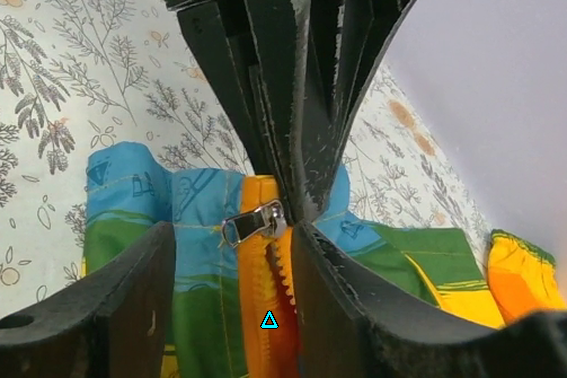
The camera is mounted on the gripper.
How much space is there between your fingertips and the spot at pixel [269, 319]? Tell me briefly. The spot at pixel [269, 319] is 0.03 metres away.
